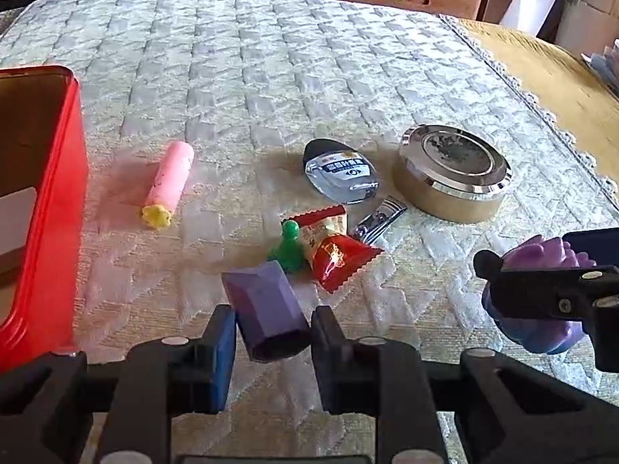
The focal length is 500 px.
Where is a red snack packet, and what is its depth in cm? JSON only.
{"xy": [337, 254], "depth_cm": 22.6}
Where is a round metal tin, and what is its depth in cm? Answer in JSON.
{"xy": [454, 170], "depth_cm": 28.1}
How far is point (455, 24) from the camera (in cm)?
58.4
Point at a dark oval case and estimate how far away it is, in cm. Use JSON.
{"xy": [337, 170], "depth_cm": 28.2}
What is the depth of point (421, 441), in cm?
6.4
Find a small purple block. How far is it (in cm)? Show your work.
Position in the image: (265, 307)
Edge pixels: (251, 267), (285, 358)
Size in the image = sqrt((285 - 251)^2 + (358 - 267)^2) = 97 px
Physical size: about 3.1 cm
Depth = focal length * physical size / size in the image = 500 * 3.1 / 97 = 16.0 cm
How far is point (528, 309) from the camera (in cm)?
15.1
